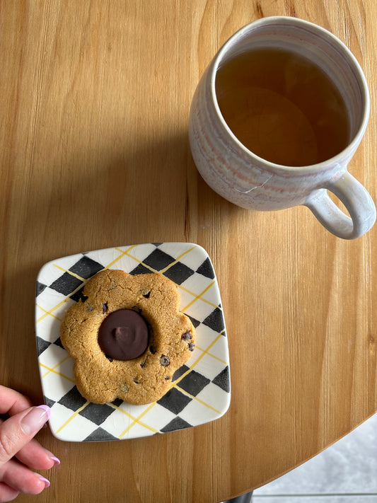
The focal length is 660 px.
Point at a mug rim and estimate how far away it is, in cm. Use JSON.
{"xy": [349, 55], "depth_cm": 37.6}
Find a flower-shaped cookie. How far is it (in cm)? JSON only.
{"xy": [126, 337], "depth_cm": 41.9}
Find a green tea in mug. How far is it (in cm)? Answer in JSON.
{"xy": [282, 107], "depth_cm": 42.1}
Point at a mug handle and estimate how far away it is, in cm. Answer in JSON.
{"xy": [351, 202], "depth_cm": 36.3}
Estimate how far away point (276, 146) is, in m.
0.415
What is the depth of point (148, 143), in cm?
45.7
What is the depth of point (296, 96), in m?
0.420
